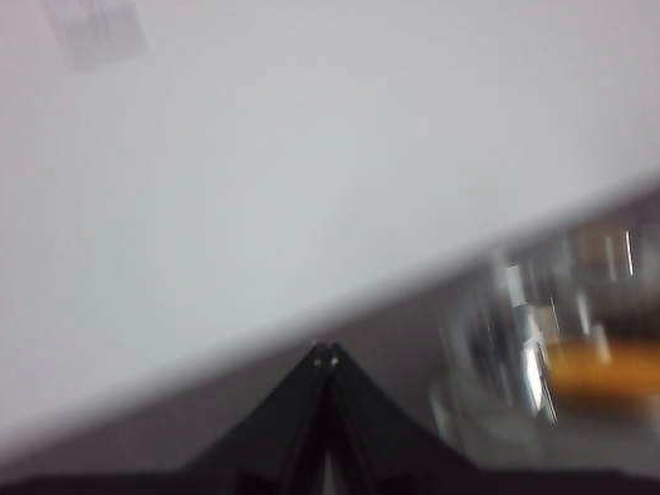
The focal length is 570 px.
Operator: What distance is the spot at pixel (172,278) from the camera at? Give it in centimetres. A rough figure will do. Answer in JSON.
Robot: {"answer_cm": 78}
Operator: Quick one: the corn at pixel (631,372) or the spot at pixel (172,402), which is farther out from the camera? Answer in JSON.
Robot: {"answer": "spot at pixel (172,402)"}
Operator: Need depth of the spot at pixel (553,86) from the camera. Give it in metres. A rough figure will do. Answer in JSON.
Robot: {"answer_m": 0.87}
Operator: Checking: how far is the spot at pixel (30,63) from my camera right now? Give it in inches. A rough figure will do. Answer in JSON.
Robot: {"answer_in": 26}
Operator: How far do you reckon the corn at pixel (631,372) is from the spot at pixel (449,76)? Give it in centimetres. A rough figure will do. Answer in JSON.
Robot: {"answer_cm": 51}
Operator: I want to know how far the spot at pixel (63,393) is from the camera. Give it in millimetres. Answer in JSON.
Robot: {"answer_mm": 785}
